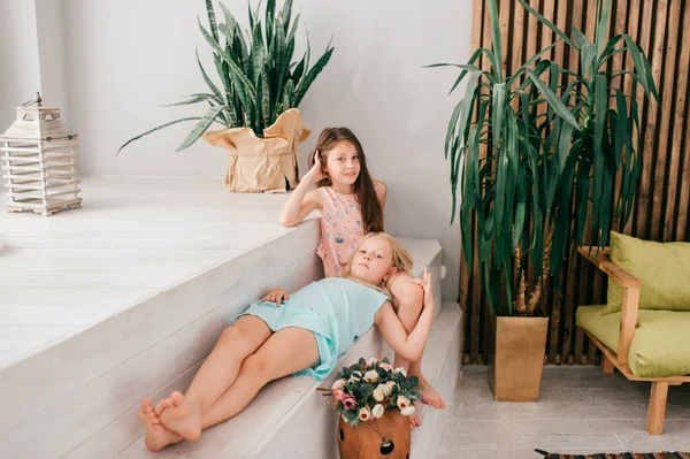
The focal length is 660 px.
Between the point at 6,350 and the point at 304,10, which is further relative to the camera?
the point at 304,10

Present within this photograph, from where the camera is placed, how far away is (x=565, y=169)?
286 cm

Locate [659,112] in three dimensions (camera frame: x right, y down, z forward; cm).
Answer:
(159, -59, 335)

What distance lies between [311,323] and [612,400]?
1.89 m

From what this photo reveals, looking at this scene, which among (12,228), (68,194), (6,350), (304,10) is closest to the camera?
(6,350)

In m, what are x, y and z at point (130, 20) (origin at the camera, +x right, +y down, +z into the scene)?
(-1.21, -1.18, 3.73)

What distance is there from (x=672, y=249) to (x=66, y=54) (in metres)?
3.42

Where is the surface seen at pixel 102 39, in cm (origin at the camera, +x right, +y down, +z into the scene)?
(-138, -108, 378)

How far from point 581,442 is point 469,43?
200 centimetres

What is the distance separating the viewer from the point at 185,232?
226 centimetres

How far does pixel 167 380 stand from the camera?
5.14ft

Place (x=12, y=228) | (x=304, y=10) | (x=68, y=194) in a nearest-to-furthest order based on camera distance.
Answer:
(x=12, y=228), (x=68, y=194), (x=304, y=10)

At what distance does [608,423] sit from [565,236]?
2.72 feet

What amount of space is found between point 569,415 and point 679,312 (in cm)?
73

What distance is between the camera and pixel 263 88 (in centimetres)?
318

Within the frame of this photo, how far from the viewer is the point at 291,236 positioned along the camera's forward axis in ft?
7.61

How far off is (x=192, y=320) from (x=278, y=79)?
73.0 inches

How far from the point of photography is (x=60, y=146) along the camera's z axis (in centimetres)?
264

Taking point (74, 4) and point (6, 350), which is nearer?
point (6, 350)

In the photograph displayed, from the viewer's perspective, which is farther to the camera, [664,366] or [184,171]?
[184,171]

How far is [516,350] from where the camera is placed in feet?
10.0

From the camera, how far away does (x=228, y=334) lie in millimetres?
1734

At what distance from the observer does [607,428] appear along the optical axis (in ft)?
9.22
